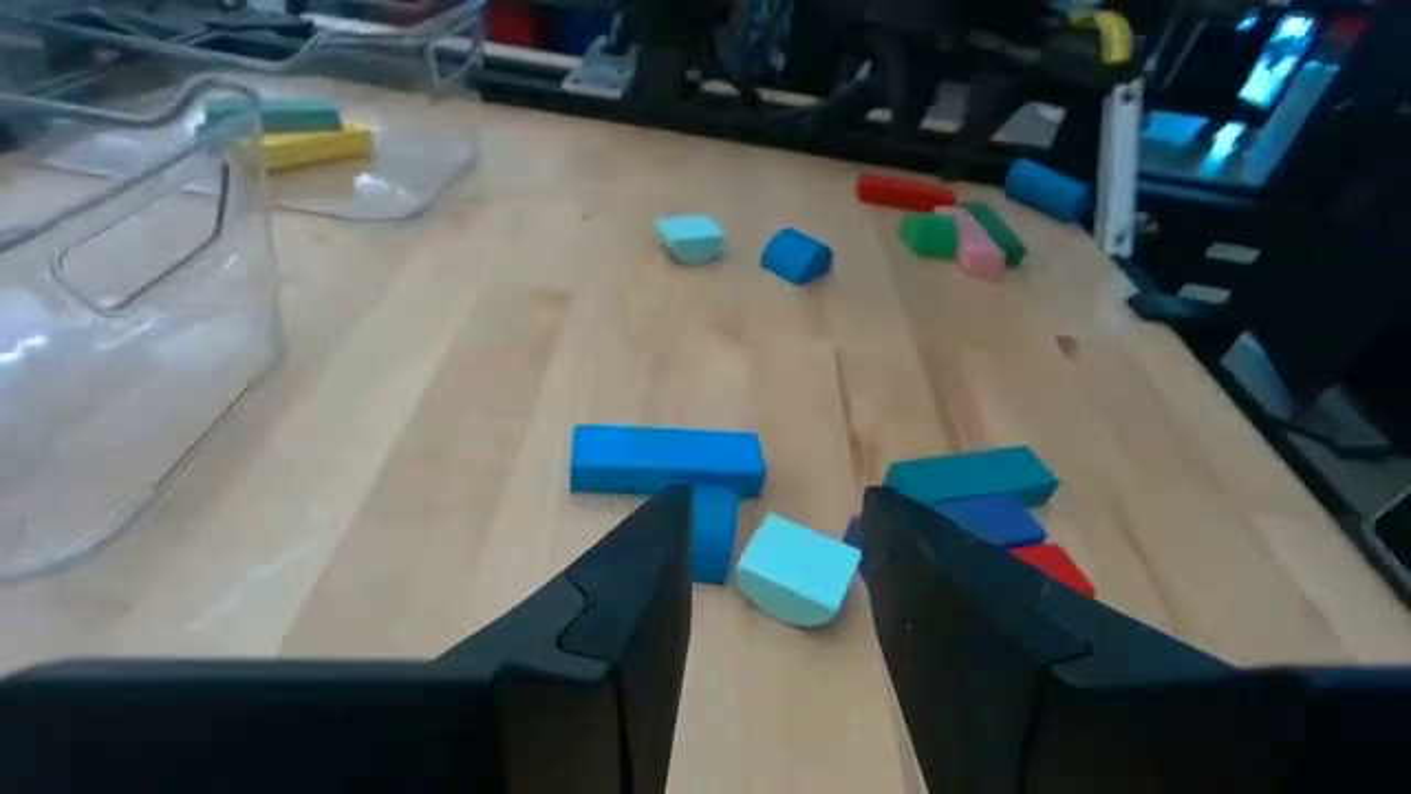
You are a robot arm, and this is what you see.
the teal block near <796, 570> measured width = 0.035 meters
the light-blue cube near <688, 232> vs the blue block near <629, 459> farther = The light-blue cube
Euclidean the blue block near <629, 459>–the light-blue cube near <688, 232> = 0.199 meters
